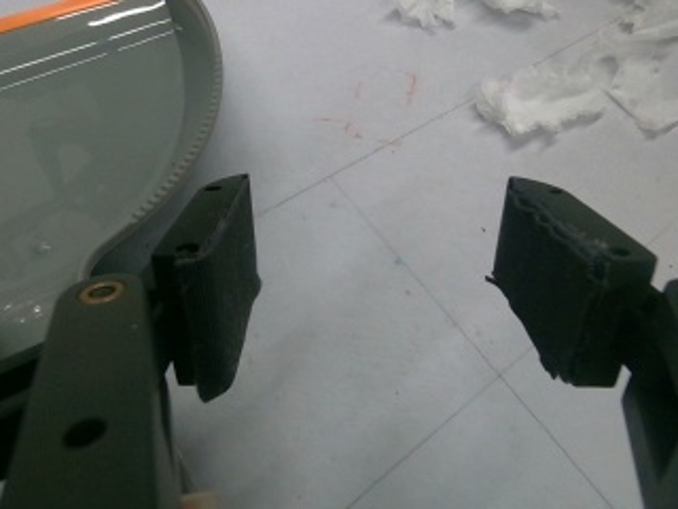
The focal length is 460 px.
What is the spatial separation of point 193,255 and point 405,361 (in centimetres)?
8.9

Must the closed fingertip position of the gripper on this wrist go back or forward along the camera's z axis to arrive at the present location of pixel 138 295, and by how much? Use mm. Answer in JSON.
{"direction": "back", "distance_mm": 31}

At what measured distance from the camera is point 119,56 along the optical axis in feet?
0.648

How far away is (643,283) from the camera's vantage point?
0.238ft

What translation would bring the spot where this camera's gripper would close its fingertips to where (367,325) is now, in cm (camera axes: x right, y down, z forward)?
(0.2, 2.8, 4.5)

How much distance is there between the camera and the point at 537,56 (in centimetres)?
21.8

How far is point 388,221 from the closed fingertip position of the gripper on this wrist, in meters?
0.065

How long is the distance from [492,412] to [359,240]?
2.84 inches

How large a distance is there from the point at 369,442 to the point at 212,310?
0.076 metres

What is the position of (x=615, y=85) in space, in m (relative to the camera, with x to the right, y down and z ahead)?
(0.130, -0.079, 0.211)

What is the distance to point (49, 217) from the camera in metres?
0.162

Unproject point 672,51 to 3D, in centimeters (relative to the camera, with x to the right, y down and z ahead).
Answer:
(16.7, -10.1, 22.4)

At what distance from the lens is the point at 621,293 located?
0.073 meters

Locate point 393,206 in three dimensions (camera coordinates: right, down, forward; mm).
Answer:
(20, -18, 174)

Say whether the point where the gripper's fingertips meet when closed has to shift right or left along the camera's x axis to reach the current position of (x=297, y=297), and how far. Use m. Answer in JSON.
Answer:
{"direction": "left", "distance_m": 0.021}

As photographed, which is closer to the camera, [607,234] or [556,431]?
[607,234]

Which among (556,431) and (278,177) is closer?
(556,431)

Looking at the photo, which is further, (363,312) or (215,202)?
(363,312)

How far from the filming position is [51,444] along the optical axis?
53 millimetres

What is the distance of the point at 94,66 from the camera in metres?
0.194

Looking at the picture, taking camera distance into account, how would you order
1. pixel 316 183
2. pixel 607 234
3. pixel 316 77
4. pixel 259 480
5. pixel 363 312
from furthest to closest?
1. pixel 316 77
2. pixel 316 183
3. pixel 363 312
4. pixel 259 480
5. pixel 607 234

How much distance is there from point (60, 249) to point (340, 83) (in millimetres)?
128

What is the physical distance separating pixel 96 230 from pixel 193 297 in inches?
3.95

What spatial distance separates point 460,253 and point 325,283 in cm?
5.1

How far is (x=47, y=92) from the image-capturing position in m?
0.186

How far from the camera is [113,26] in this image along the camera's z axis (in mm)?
203

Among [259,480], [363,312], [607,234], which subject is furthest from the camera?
[363,312]
